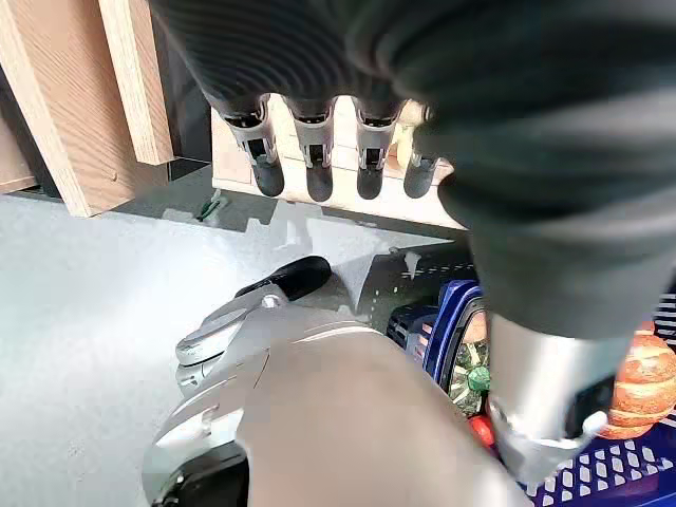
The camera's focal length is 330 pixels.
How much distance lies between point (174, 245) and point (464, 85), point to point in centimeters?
67.4
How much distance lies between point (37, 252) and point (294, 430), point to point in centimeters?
71.7
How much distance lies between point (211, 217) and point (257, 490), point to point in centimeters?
61.0
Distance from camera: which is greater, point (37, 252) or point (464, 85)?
point (37, 252)
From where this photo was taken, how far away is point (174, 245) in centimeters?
62.8
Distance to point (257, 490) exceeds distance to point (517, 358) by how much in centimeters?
2.3
